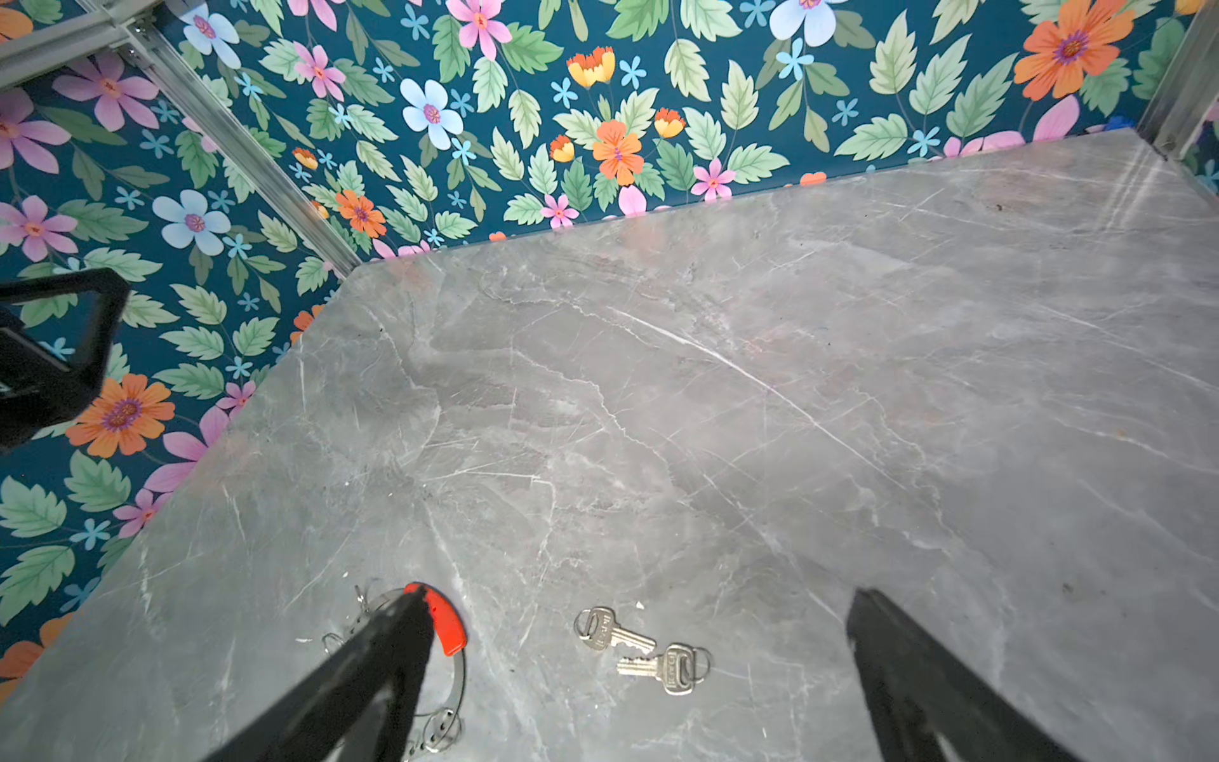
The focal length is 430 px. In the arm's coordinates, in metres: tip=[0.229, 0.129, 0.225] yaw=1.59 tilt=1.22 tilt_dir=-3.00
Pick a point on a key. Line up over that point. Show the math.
Key: at (670, 668)
Going straight down, the gripper lands at: (753, 711)
Gap right in the picture: about -0.048 m
Gap up in the picture: about 0.022 m
Picture right, in the arm's axes = (cos(yaw), sin(yaw)) = (cos(1.59), sin(1.59)) = (-0.019, 1.000)
Picture up, in the arm's axes = (-sin(yaw), cos(yaw)) = (-1.000, -0.019)
Move = gap right * picture right + gap up * picture up = -0.048 * (-0.019, 1.000) + 0.022 * (-1.000, -0.019) = (-0.021, -0.048) m
New position = tip + move = (0.229, 0.129) + (-0.021, -0.048) = (0.208, 0.081) m
Distance to move = sqrt((-0.021)^2 + (-0.048)^2) = 0.052 m
Lined up already (within 0.02 m)? 0.052 >= 0.02, so no
